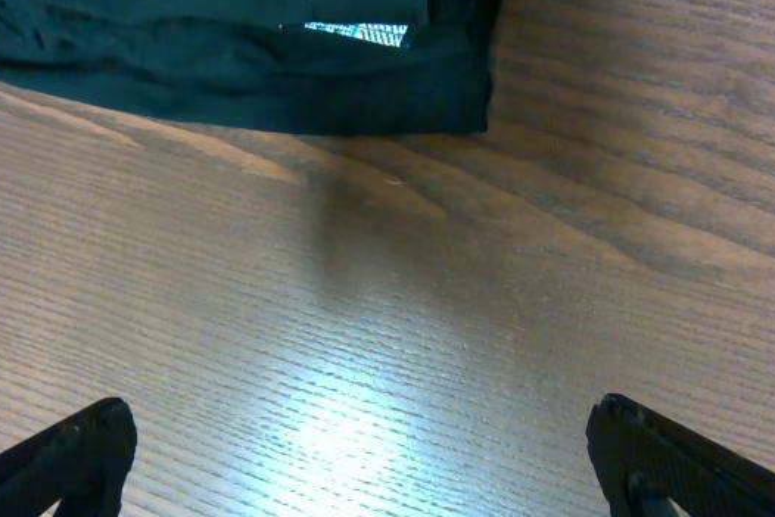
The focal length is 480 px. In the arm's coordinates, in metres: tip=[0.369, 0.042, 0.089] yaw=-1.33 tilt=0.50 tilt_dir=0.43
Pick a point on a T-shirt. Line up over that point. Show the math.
T-shirt: at (289, 59)
Going straight down, the gripper lands at: (385, 345)
Error right in the image ≈ -0.037 m
Error up in the image ≈ 0.112 m
Image right, in the arm's axes = (cos(yaw), sin(yaw)) = (cos(-1.33), sin(-1.33)) = (0.238, -0.971)
Image up, in the arm's axes = (-sin(yaw), cos(yaw)) = (0.971, 0.238)
Move = error right · image right + error up · image up = -0.037 · (0.238, -0.971) + 0.112 · (0.971, 0.238) = (0.100, 0.063) m
Goal = tip + move = (0.369, 0.042) + (0.100, 0.063) = (0.469, 0.105) m
Length of the move = √(0.100² + 0.063²) = 0.118 m
Lined up to begin with (within 0.02 m)? 0.118 ≥ 0.02, so no
